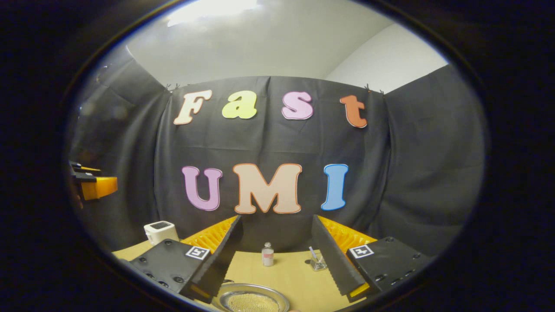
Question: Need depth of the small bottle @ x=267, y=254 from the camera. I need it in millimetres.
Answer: I'd estimate 564 millimetres.

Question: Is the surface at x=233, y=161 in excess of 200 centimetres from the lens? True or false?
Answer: False.

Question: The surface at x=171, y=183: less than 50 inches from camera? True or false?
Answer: True.

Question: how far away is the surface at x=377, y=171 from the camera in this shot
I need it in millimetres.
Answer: About 750 millimetres.

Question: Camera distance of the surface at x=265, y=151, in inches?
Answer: Looks like 29.9 inches.

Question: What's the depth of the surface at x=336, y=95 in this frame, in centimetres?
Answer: Roughly 81.5 centimetres from the viewpoint.

